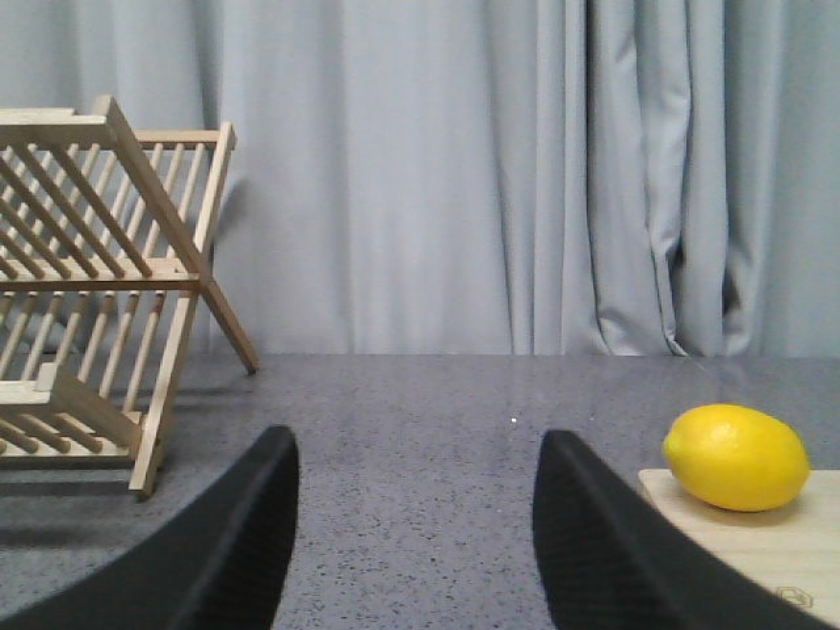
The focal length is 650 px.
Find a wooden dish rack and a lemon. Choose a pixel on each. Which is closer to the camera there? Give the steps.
Wooden dish rack: pixel (68, 269), depth ≈ 55.4 cm
Lemon: pixel (730, 453), depth ≈ 38.4 cm
Compare the depths: 38.4 < 55.4
Answer: lemon
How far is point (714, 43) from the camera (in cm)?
69.9
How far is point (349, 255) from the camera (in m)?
0.805
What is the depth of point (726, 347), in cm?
78.6
